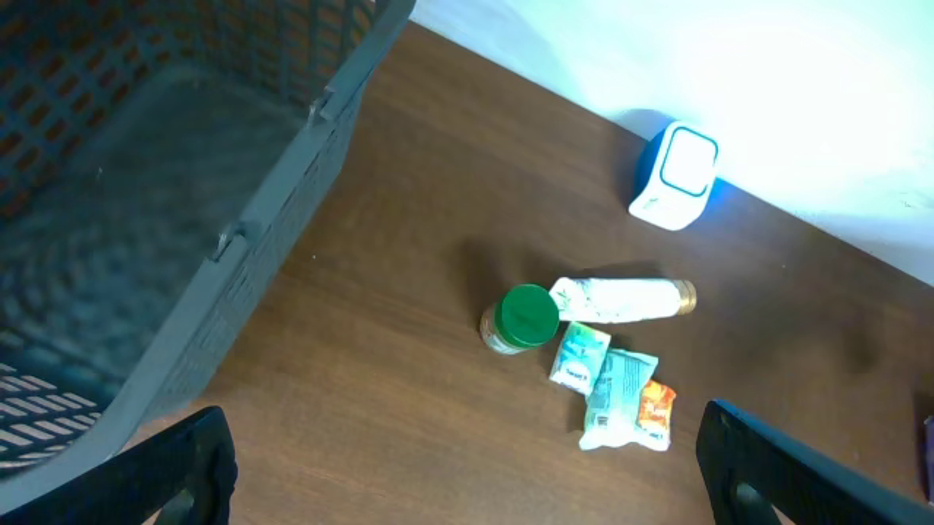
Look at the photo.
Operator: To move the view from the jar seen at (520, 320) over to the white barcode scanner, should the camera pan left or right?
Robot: right
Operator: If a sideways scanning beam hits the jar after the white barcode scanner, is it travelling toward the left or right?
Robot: left
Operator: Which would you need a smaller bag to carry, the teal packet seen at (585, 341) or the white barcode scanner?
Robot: the teal packet
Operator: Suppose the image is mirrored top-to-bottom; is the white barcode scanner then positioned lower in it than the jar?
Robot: yes
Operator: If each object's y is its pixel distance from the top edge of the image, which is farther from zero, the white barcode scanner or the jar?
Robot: the jar
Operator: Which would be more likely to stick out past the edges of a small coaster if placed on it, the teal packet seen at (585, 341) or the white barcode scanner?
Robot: the white barcode scanner
